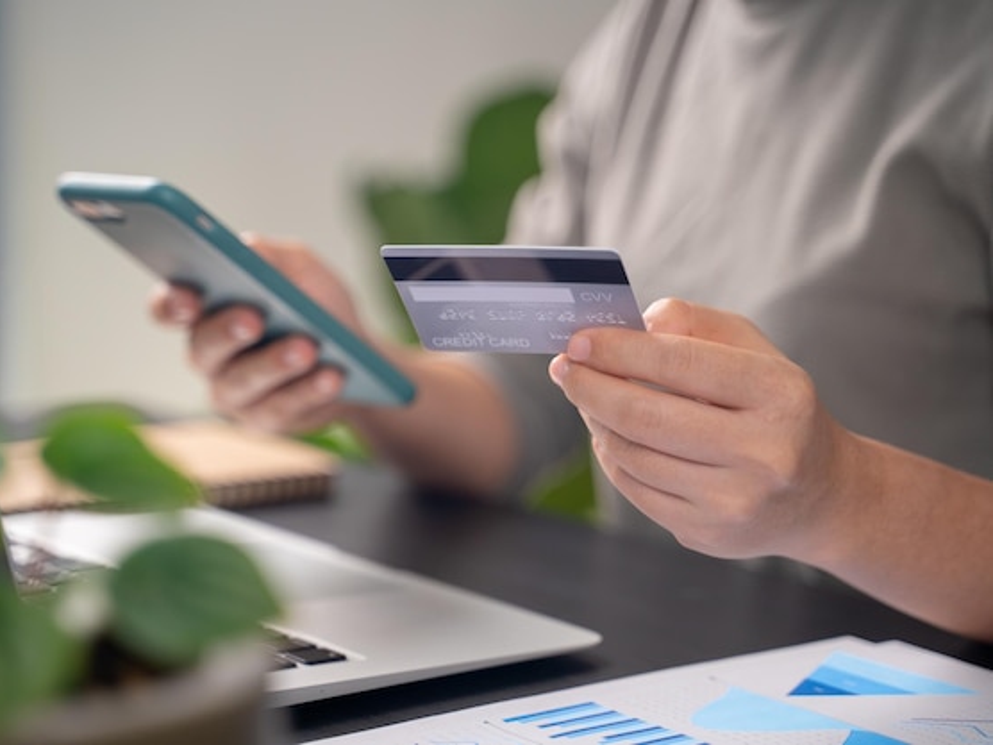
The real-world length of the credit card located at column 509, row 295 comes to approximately 7.7cm.
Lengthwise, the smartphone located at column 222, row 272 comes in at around 16.6cm.
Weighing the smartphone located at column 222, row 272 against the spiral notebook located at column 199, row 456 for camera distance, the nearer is the smartphone.
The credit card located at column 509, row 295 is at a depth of 71.6cm.
